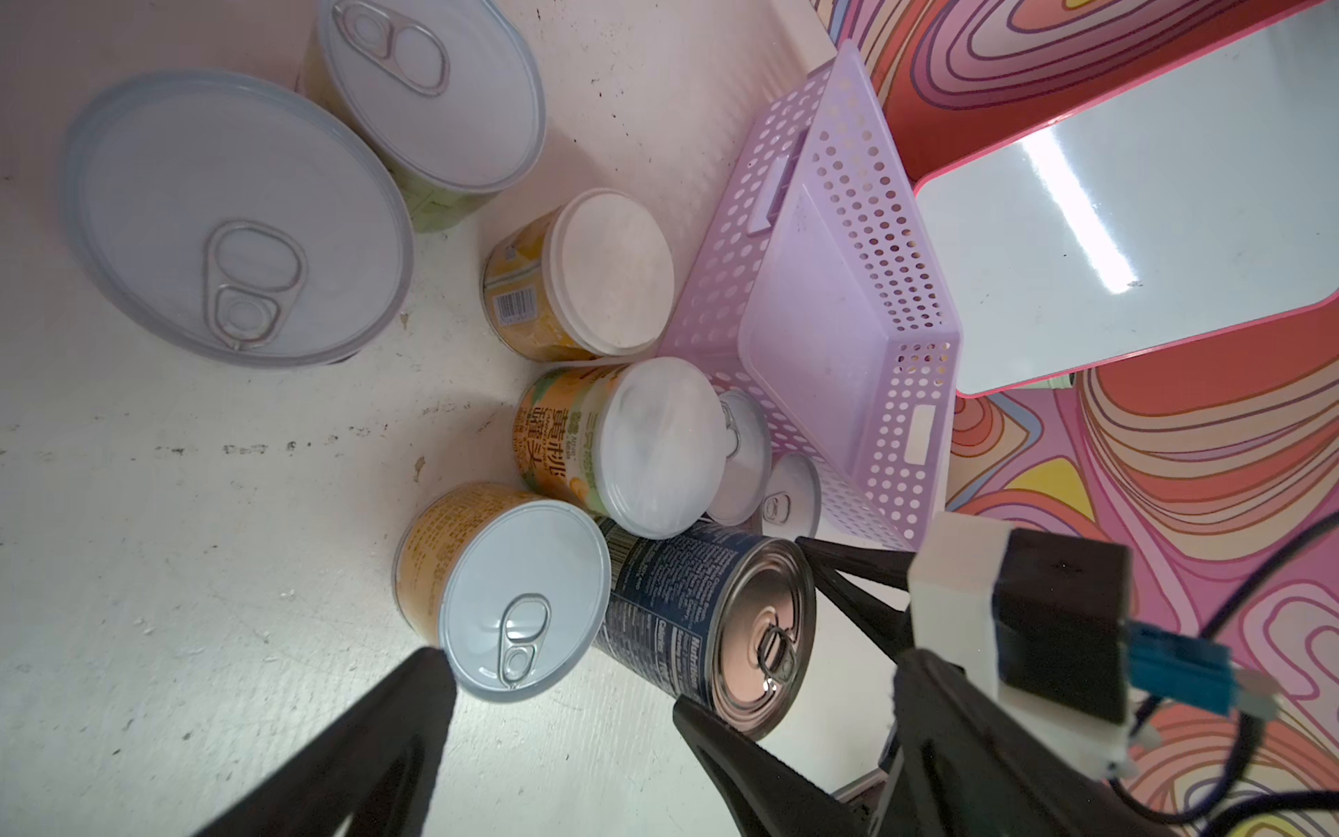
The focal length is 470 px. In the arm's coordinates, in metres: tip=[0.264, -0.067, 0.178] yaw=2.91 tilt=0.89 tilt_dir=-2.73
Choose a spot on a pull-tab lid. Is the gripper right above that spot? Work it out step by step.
Pull-tab lid: pixel (234, 216)
Spot straight below the gripper: (464, 561)
Error right in the picture ≈ -0.064 m
Error up in the picture ≈ 0.101 m
Picture right, in the arm's axes = (cos(yaw), sin(yaw)) = (cos(2.91), sin(2.91)) = (-0.973, 0.230)
Picture up, in the arm's axes = (-sin(yaw), cos(yaw)) = (-0.230, -0.973)
Move = error right × picture right + error up × picture up = -0.064 × (-0.973, 0.230) + 0.101 × (-0.230, -0.973) = (0.039, -0.113) m
Goal = tip + move = (0.264, -0.067) + (0.039, -0.113) = (0.303, -0.180) m
Distance to move = √(0.039² + (-0.113)²) = 0.120 m
Lined up (within 0.02 m)? 0.120 ≥ 0.02, so no
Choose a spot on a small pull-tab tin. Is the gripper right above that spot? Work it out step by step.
Small pull-tab tin: pixel (518, 640)
Spot straight below the gripper: (464, 561)
Error right in the picture ≈ 0.021 m
Error up in the picture ≈ -0.033 m
Picture right, in the arm's axes = (cos(yaw), sin(yaw)) = (cos(2.91), sin(2.91)) = (-0.973, 0.230)
Picture up, in the arm's axes = (-sin(yaw), cos(yaw)) = (-0.230, -0.973)
Move = error right × picture right + error up × picture up = 0.021 × (-0.973, 0.230) + (-0.033) × (-0.230, -0.973) = (-0.013, 0.037) m
Goal = tip + move = (0.264, -0.067) + (-0.013, 0.037) = (0.251, -0.030) m
Distance to move = √((-0.013)² + 0.037²) = 0.039 m
Lined up (within 0.02 m)? 0.039 ≥ 0.02, so no
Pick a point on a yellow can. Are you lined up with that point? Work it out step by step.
Yellow can: pixel (504, 556)
Spot straight below the gripper: (464, 561)
Error right in the picture ≈ 0.015 m
Error up in the picture ≈ -0.001 m
Picture right, in the arm's axes = (cos(yaw), sin(yaw)) = (cos(2.91), sin(2.91)) = (-0.973, 0.230)
Picture up, in the arm's axes = (-sin(yaw), cos(yaw)) = (-0.230, -0.973)
Move = error right × picture right + error up × picture up = 0.015 × (-0.973, 0.230) + (-0.001) × (-0.230, -0.973) = (-0.014, 0.004) m
Goal = tip + move = (0.264, -0.067) + (-0.014, 0.004) = (0.250, -0.063) m
Distance to move = √((-0.014)² + 0.004²) = 0.015 m
Lined up (within 0.02 m)? 0.015 < 0.02, so yes
